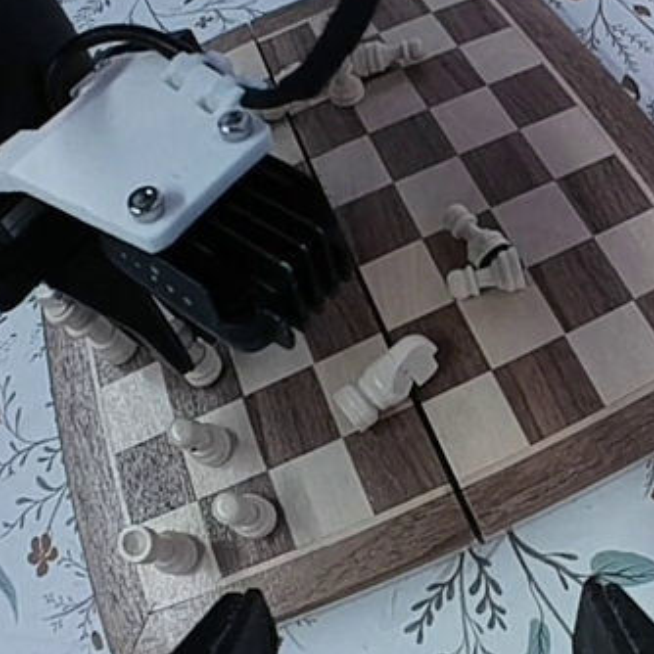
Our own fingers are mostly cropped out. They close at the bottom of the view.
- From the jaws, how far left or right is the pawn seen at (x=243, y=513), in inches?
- 2.1 in left, more or less.
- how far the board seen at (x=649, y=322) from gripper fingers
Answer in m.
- Roughly 0.167 m.
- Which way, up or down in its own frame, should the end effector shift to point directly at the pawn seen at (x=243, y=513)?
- Go down.
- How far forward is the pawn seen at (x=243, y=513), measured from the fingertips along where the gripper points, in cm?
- 8.8 cm more.
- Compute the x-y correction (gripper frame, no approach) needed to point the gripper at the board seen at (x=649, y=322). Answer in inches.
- Go 3.4 in right and 1.0 in down.
